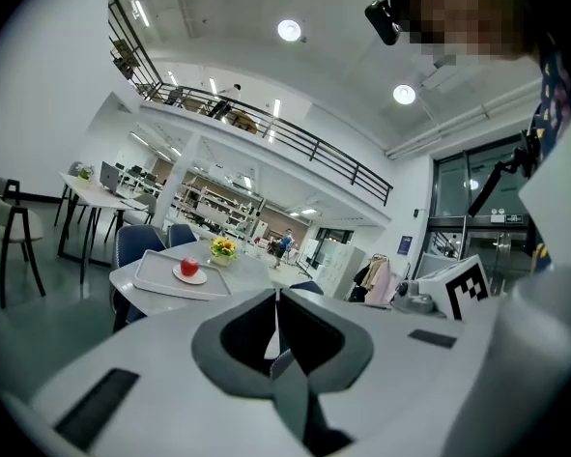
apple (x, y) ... (x=189, y=266)
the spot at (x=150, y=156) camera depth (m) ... 3.96
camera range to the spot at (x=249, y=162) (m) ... 3.75
